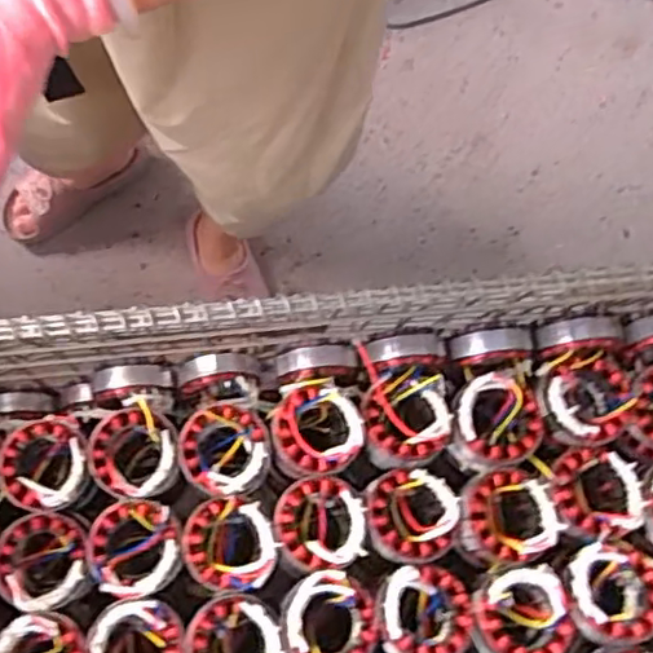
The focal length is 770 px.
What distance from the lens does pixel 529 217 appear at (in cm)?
126.0

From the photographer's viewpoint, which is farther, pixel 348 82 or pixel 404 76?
pixel 404 76

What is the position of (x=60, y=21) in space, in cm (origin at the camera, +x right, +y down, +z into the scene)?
(-11.9, -13.7, 33.0)

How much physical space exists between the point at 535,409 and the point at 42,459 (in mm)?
500

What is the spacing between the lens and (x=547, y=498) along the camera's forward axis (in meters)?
0.77

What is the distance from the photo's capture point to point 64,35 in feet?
1.11

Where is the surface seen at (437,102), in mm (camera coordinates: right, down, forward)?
(186, -379, 1310)

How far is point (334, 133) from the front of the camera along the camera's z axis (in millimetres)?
793

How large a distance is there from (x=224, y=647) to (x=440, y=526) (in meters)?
0.24

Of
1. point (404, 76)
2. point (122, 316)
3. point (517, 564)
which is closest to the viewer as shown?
point (122, 316)

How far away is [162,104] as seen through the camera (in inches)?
24.21

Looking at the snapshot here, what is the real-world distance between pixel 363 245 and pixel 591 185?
38.6 centimetres

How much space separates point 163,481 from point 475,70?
36.23 inches

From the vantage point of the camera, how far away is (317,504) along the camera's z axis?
2.597 feet

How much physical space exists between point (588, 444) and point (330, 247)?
0.56 metres

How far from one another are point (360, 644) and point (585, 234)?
0.78 meters

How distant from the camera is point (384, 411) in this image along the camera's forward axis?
0.78 m

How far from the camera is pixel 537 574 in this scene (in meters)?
0.75

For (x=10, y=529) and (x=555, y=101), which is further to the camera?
(x=555, y=101)

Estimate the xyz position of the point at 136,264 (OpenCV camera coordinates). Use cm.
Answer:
(-29.9, -9.8, 118.9)

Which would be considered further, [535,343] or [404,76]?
[404,76]

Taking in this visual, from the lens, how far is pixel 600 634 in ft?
2.45

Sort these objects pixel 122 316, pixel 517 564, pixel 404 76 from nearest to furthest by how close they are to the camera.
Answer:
pixel 122 316 < pixel 517 564 < pixel 404 76
